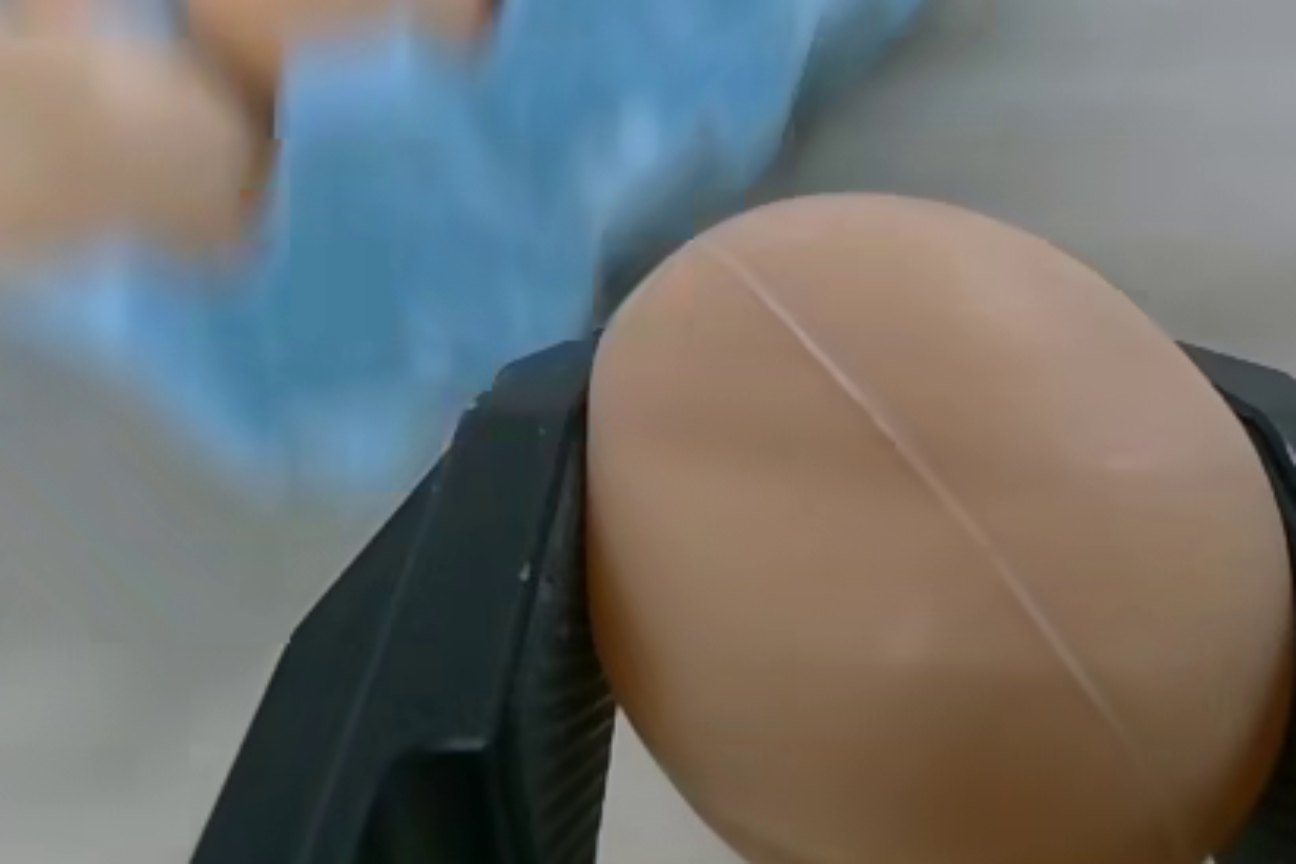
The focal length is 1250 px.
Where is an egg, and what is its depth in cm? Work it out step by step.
Pixel: (938, 534)
Edges: (591, 573), (1288, 573)
Size in pixels = 1288 - 591 = 697 px
Actual size ≈ 3.9 cm
Depth = focal length · actual size / size in pixels = 1250 · 3.9 / 697 = 7.0 cm
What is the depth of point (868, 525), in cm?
6.6
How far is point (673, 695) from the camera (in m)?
0.069
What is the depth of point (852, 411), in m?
0.069
